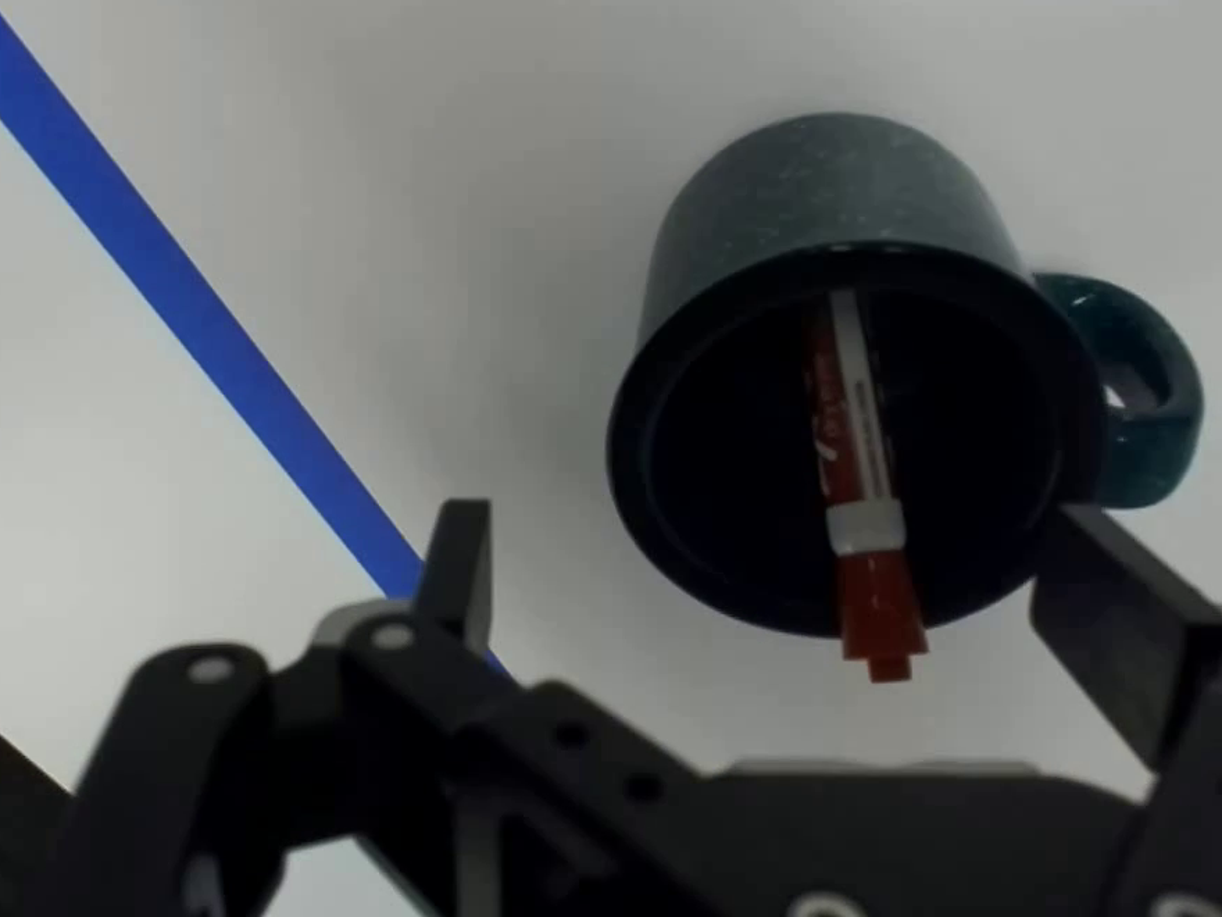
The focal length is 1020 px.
the marker real-world length - 8 cm
